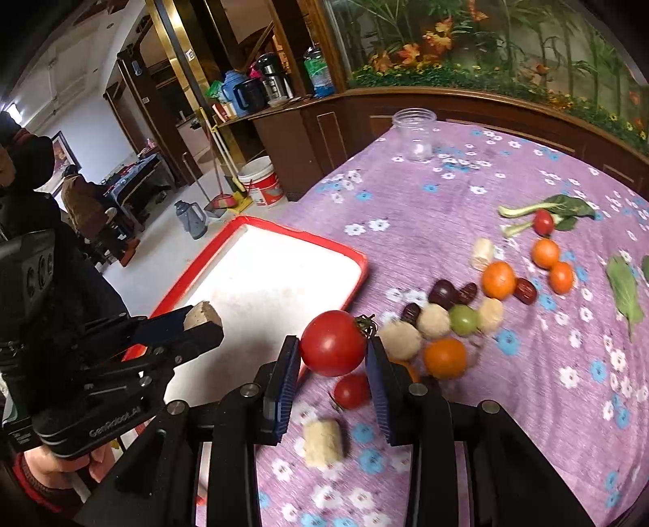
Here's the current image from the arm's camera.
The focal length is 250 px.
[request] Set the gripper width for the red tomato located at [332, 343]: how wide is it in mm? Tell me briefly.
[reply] Around 30 millimeters across.
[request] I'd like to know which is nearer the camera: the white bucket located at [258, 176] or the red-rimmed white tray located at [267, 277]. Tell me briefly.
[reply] The red-rimmed white tray is closer.
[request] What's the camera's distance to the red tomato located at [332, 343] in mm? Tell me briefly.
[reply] 106 millimeters from the camera.
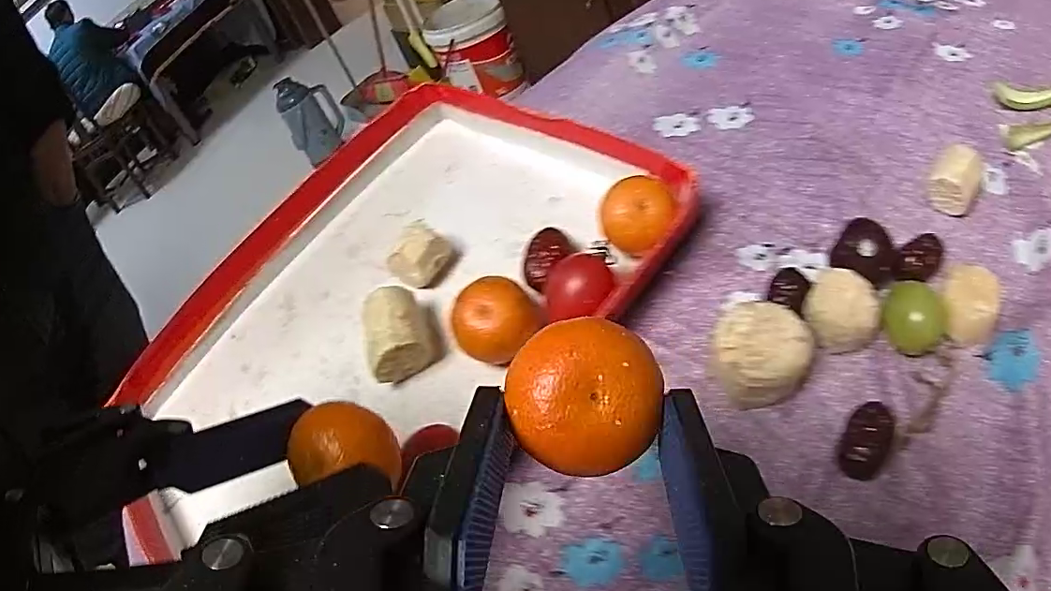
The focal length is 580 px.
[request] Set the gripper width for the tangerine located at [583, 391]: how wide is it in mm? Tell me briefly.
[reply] Around 32 millimeters across.
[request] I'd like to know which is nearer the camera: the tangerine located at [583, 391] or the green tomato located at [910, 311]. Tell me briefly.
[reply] The tangerine is closer.
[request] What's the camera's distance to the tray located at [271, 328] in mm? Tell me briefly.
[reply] 288 millimeters from the camera.
